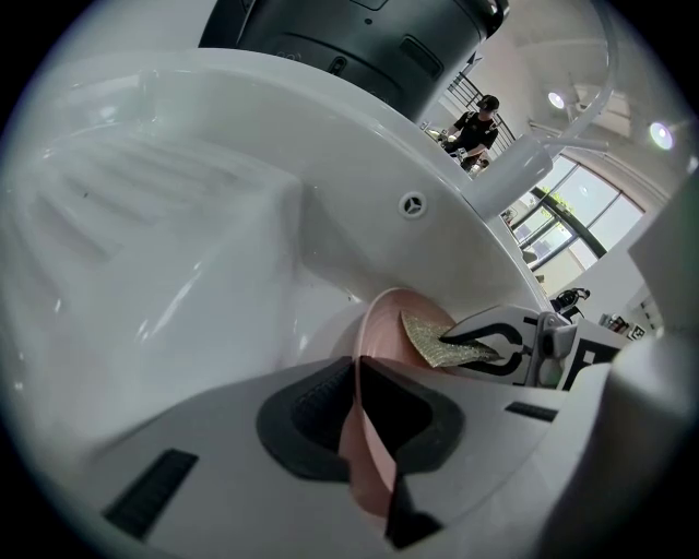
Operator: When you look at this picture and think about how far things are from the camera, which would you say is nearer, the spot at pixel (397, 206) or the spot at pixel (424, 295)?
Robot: The spot at pixel (397, 206).
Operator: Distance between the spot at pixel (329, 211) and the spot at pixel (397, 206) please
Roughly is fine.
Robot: 6 cm.
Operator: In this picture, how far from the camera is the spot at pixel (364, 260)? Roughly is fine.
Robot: 18 cm.
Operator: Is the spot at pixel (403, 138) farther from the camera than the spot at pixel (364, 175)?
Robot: Yes.
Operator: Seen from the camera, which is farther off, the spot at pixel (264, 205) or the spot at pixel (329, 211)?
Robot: The spot at pixel (329, 211).
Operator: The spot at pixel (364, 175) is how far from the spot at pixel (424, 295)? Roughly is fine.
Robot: 18 cm.
